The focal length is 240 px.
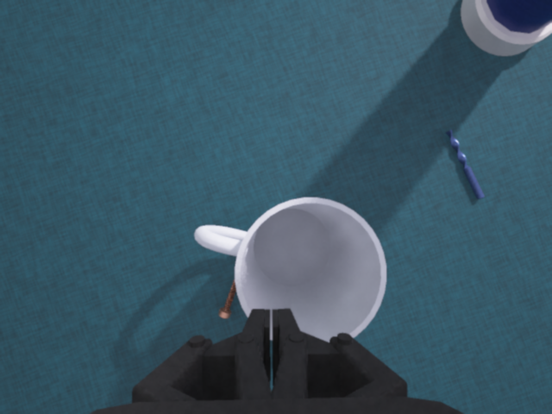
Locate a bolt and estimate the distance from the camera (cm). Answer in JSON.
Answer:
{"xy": [228, 304], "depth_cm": 22.5}

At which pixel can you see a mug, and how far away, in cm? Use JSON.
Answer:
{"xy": [307, 265], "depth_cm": 23.2}

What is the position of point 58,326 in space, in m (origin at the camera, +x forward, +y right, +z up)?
(0.228, -0.208, -0.114)

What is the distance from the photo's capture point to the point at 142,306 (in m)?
0.231

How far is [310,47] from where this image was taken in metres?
0.244

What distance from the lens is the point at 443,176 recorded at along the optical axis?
0.798ft

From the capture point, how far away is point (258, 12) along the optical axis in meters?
0.244

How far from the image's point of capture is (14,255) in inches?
9.01

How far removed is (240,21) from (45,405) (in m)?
0.419

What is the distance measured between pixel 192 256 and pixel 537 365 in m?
0.362

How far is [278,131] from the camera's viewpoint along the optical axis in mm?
240

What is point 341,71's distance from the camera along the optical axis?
244 mm

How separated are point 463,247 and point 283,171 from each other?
198mm

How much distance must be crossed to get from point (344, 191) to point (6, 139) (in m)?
0.336

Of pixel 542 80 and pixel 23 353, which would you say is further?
pixel 542 80

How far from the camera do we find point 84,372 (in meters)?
0.227

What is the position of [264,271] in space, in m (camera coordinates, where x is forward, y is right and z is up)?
(0.231, -0.011, -0.062)

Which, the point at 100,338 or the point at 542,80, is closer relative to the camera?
the point at 100,338
